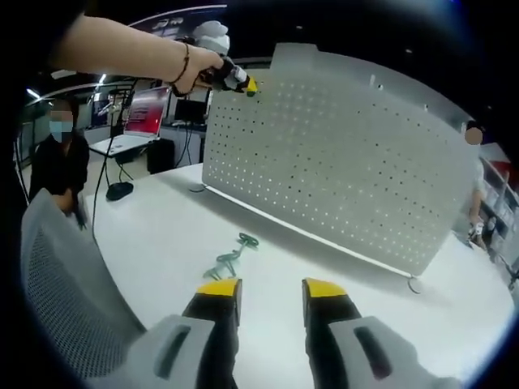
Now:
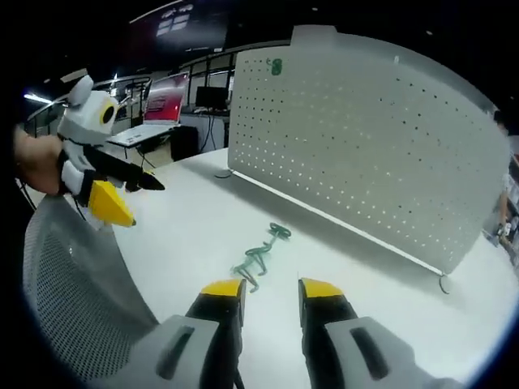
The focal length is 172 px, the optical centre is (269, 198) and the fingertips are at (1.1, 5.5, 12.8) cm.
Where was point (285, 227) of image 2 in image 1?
[254, 237]
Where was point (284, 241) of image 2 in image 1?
[252, 249]
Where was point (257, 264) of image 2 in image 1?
[227, 269]
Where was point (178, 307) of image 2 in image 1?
[159, 312]
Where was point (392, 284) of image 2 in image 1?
[359, 287]
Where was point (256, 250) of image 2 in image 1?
[226, 256]
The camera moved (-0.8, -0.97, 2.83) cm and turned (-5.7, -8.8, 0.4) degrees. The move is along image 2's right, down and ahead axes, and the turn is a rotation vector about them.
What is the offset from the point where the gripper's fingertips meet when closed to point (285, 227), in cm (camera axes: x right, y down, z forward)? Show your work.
Match in image 1: (254, 237)
Lens distortion: small
Without the rotation = (254, 237) rotated by (5.7, 8.8, -0.4) degrees = (281, 219)
Shift in y = 219 - 227 = -8 px, too small to triangulate
Depth by eye: about 34.2 cm
Right of the camera = (x - centre x) * depth / focal length = (285 - 269) * 34.2 / 172 = 3.2 cm
Down from the camera = (y - centre y) * depth / focal length = (227 - 198) * 34.2 / 172 = 5.8 cm
Offset = (right, down, depth) - fingertips = (3.2, 5.8, 34.2) - (1.1, 5.5, 12.8) = (2.1, 0.3, 21.4) cm
Between the fingers? no
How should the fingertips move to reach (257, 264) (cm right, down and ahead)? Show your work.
Match in image 1: (227, 269)
Lens distortion: too large to triangulate
Depth by eye: about 25.6 cm
Right of the camera: about -1.9 cm
Down from the camera: about 10.4 cm
Offset = (right, down, depth) - fingertips = (-1.9, 10.4, 25.6) - (1.1, 5.5, 12.8) = (-3.0, 4.9, 12.8) cm
Between the fingers? no
